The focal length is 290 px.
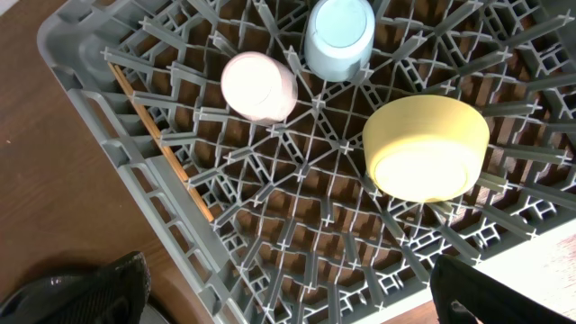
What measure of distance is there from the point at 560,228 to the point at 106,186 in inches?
22.96

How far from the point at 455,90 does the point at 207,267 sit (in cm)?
35.1

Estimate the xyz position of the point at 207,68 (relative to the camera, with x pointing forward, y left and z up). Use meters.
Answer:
(0.370, 0.099, 0.117)

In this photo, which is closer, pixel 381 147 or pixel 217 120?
pixel 381 147

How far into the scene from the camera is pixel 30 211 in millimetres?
448

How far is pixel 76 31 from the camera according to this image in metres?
0.32

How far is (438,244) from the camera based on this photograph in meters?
0.36

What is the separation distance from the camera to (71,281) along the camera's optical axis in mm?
445

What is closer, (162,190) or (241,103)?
(241,103)

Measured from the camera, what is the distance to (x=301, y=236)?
0.39m

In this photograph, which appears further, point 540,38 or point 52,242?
point 52,242

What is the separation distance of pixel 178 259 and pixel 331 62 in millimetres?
255

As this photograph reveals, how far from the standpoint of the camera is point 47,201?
1.448 ft

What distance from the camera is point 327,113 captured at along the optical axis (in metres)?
0.36

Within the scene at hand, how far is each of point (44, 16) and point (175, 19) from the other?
203 millimetres

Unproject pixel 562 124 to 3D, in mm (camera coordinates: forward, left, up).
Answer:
(317, -303, 40)

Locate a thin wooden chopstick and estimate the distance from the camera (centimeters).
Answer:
(163, 148), 38.0 centimeters

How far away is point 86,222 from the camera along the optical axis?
43.6 centimetres
